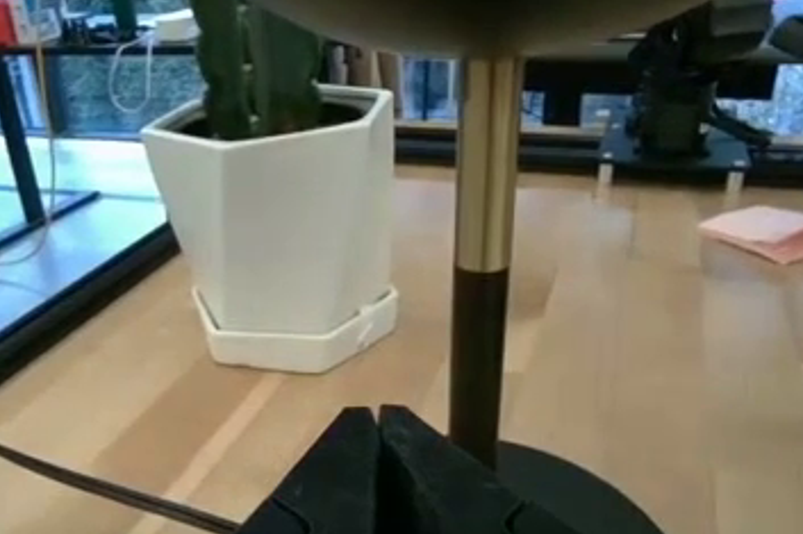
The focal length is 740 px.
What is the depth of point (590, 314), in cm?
47.6
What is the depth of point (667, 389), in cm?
39.7
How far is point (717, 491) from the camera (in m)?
0.33
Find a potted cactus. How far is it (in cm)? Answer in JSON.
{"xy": [271, 151], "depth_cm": 36.4}
